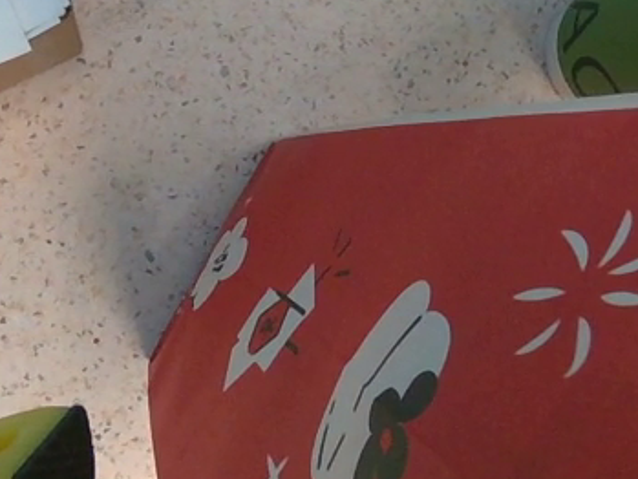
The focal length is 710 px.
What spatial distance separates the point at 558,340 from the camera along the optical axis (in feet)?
0.25

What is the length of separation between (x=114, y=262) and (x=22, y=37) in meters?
0.10

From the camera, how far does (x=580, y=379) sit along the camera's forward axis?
0.07 m

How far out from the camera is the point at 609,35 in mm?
290

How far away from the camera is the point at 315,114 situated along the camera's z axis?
1.032ft

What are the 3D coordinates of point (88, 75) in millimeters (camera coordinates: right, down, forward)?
(-96, -68, 287)

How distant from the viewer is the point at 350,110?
12.55 inches

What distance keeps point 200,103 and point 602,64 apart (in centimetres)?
17.0

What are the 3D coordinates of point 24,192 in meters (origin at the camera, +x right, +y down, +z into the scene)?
(-0.121, -0.019, 0.283)

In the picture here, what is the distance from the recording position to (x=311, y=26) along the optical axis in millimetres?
312

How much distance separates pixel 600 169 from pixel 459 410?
0.03 m

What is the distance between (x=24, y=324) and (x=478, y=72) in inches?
9.08

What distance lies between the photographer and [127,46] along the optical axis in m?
0.29

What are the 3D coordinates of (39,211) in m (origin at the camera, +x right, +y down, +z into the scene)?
(-0.115, -0.012, 0.285)

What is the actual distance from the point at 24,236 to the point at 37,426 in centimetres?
22.2

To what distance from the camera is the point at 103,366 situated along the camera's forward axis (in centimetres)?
29.6

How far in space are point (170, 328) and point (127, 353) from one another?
0.084ft

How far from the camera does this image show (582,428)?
69 mm
